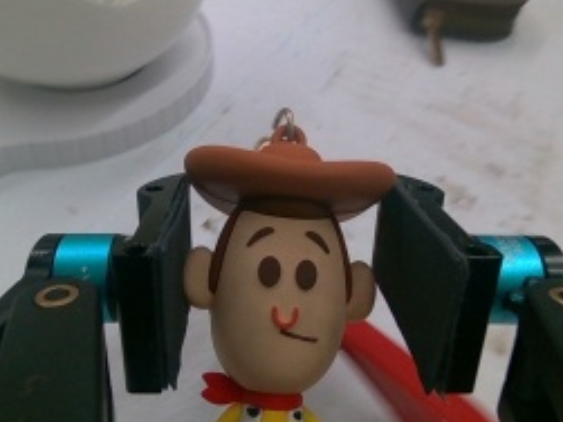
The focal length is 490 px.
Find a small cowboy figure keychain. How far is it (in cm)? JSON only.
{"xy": [279, 286], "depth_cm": 8.1}
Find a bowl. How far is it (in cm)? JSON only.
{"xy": [59, 12], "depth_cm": 17.7}
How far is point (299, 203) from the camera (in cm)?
8.7
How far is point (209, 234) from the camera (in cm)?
20.0
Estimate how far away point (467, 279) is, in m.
0.075
